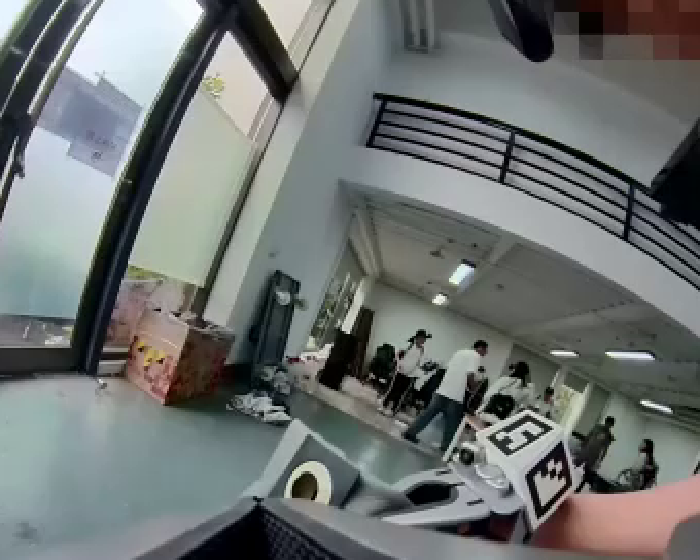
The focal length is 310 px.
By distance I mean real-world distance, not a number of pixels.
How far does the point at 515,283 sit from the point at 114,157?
5.433 metres

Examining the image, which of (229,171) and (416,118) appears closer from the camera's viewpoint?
(229,171)

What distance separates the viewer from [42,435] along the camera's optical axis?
2.282ft

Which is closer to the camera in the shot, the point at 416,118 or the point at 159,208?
the point at 159,208

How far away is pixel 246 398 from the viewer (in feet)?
6.613

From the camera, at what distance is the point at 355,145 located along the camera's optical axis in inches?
143.72

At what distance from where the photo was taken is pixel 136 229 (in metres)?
1.475

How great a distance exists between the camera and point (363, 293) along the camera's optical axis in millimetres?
7389

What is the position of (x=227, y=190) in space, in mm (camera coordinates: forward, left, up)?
(2272, 891, 715)

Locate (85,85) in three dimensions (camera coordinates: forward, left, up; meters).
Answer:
(1.029, 1.087, 0.977)

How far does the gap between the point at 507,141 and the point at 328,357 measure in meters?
4.221

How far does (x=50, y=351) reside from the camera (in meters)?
1.095

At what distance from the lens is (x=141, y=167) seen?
1.456m

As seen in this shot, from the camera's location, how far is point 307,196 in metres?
2.925

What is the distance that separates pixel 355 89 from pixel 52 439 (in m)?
3.742

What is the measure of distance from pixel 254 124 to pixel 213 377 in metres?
2.065

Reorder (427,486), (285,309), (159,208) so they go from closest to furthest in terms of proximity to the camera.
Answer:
(427,486), (159,208), (285,309)

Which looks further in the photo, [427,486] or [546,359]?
[546,359]

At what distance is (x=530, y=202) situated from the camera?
3.276m

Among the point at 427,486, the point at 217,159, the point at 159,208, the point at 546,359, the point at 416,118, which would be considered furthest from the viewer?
the point at 546,359

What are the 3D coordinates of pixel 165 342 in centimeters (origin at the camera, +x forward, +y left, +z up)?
(153.5, 103.8, -32.9)

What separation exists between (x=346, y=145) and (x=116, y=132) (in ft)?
8.204

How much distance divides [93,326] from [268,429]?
1.294 meters
